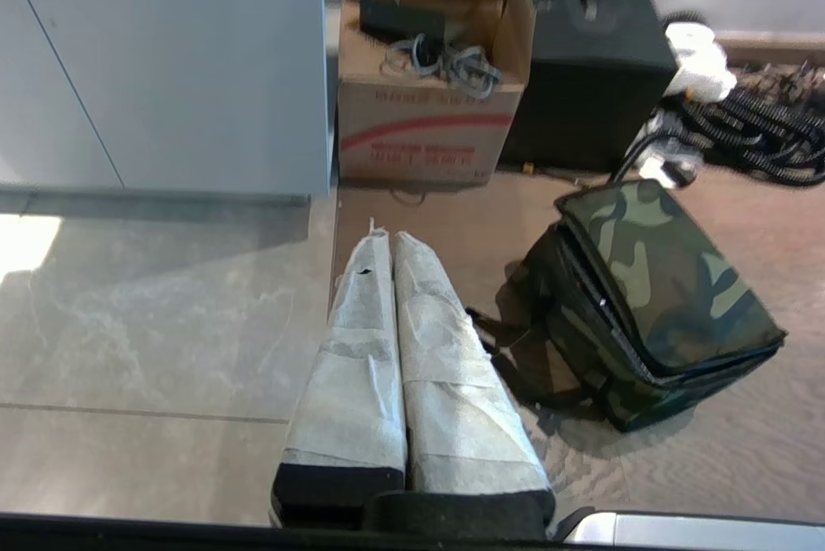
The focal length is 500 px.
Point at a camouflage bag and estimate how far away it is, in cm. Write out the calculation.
Location: (660, 325)
Edges: (564, 358), (710, 241)
Span in pixels = sqrt((710 - 564)^2 + (358 - 241)^2) = 187 px
Real span ≈ 25.3 cm
Distance = focal length * real span / span in pixels = 500 * 25.3 / 187 = 67.6 cm
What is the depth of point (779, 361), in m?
0.794
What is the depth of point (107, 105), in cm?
67.4
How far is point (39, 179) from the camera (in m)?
0.807
